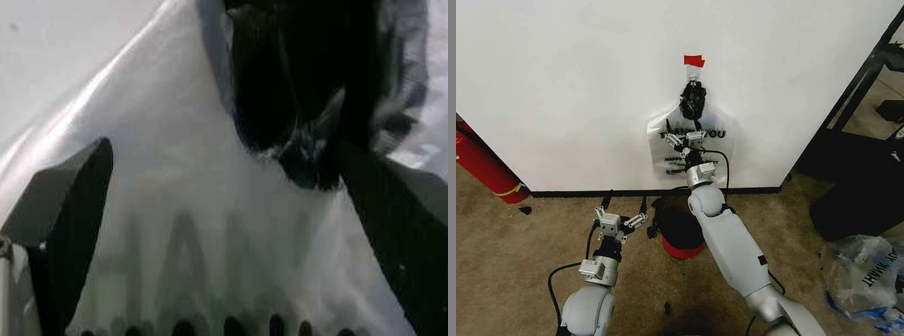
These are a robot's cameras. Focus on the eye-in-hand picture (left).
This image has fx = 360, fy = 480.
What's the range from the camera to the bag @ [167, 230], in millimetres? Digits only.

132

Is pixel [285, 281] less than 67 mm away from where the picture was taken?

no

Find the distance between pixel [250, 182] and the camera. Give it in millimetres. Digits only.

125

how far away is pixel [14, 16] from the camera in this shot
Give it in millimetres. Digits only.

160

Report the depth value at pixel [120, 251]. Give it in millimetres. Digits only.

132

